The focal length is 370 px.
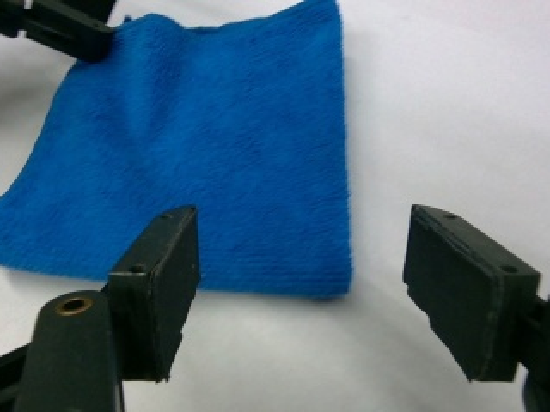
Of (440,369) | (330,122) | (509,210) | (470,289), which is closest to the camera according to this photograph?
(470,289)

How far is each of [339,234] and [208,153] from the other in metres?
0.075

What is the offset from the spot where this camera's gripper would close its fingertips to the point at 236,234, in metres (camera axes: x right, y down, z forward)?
(-0.023, 0.005, 0.045)

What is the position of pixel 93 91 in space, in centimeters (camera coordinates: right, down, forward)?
(-10.1, -6.4, 20.5)

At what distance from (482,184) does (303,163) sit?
0.247 ft

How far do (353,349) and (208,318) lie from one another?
5.5 centimetres

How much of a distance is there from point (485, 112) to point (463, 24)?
66 millimetres

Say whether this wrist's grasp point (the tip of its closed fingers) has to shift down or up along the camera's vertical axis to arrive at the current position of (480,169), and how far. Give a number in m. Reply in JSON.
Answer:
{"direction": "up", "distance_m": 0.022}

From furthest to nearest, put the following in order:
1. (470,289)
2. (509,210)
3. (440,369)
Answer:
(509,210) > (440,369) > (470,289)

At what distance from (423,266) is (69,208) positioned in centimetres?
15.5

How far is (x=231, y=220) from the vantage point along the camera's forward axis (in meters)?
0.162

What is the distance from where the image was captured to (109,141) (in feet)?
0.617

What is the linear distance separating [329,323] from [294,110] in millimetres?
104

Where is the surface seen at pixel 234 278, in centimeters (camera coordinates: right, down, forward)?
(-1.6, 2.9, 14.8)

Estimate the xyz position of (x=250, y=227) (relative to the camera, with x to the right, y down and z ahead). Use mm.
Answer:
(-11, 9, 159)

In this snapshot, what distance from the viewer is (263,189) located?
0.168 metres

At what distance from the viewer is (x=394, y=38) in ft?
0.688

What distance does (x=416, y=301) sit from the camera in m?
0.094

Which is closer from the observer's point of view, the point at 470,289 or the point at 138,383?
the point at 470,289

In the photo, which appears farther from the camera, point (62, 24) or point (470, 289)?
point (62, 24)

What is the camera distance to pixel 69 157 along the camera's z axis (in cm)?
18.7

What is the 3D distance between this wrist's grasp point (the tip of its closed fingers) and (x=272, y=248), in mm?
41

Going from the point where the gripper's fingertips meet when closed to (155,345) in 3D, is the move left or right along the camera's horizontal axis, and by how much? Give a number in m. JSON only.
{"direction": "left", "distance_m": 0.029}

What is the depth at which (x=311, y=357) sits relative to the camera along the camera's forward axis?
0.430ft

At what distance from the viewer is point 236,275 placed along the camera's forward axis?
0.485ft

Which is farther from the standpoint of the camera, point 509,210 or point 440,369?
point 509,210

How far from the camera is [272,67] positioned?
0.202 metres
